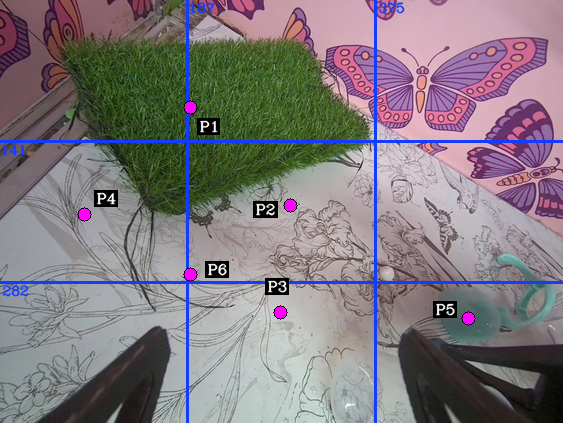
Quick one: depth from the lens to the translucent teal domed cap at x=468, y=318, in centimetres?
31.1
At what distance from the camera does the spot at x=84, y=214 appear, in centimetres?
23.1
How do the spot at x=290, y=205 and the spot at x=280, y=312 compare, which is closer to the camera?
spot at x=280, y=312
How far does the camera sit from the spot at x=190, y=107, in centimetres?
27.4
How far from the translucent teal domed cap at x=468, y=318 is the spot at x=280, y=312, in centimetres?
25.5
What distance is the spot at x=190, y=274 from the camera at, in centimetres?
24.4
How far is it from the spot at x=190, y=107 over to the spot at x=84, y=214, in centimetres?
14.9
